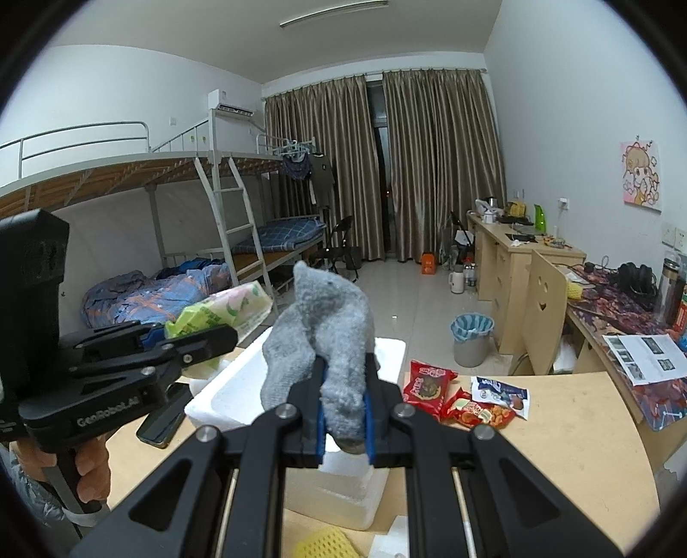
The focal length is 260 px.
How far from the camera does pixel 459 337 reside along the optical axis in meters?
1.418

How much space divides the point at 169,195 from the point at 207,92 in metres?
1.524

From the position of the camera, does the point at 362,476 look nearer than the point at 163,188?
Yes

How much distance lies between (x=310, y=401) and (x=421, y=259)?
3205 millimetres

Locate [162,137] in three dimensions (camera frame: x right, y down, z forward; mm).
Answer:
(-1872, -1599, 1877)

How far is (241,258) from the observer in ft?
8.470

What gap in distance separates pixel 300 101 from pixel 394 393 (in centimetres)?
417.1

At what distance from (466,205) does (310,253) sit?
2.146 metres

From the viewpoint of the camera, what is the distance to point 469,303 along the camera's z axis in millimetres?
2263

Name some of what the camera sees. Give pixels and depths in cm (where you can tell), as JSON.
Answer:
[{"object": "pack", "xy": [223, 308], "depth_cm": 15.6}, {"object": "sock", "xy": [325, 308], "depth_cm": 11.4}, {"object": "dark phone", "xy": [166, 414], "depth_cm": 36.4}, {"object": "wooden table", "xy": [557, 429]}, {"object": "yellow foam net", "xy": [325, 544]}]

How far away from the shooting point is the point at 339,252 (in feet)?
9.975

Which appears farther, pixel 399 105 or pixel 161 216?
pixel 399 105

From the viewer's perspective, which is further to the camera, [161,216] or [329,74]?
[329,74]

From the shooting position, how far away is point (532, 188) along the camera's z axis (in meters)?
1.858

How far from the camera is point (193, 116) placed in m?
2.167

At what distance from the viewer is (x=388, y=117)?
2869 mm

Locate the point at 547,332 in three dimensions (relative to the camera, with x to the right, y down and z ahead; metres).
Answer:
(0.688, 0.137, 0.684)

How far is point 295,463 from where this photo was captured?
6.8cm
